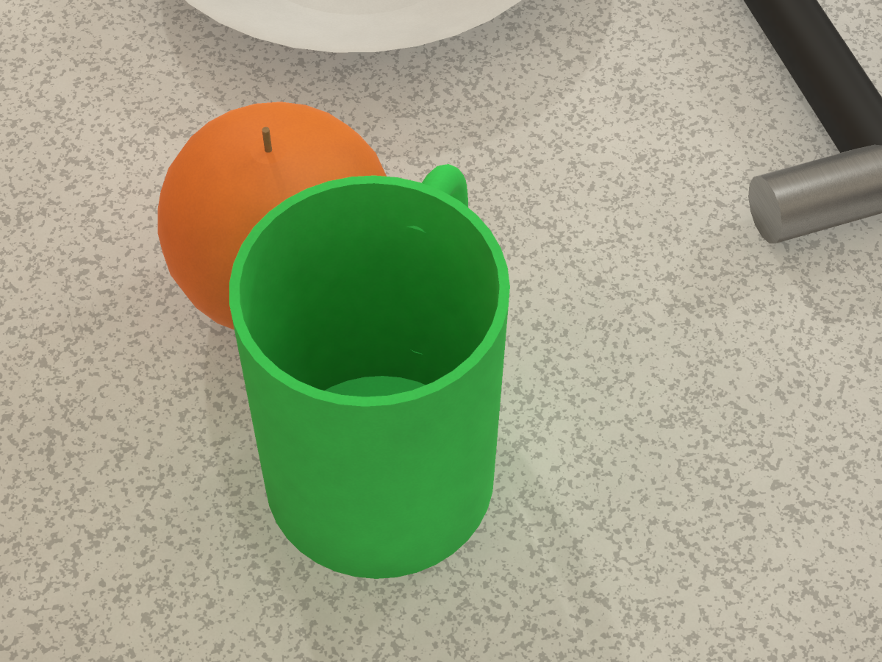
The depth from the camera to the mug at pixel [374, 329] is 510 millimeters.
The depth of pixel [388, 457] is 426 millimeters.
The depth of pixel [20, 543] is 502 millimeters.
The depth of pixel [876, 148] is 568 millimeters.
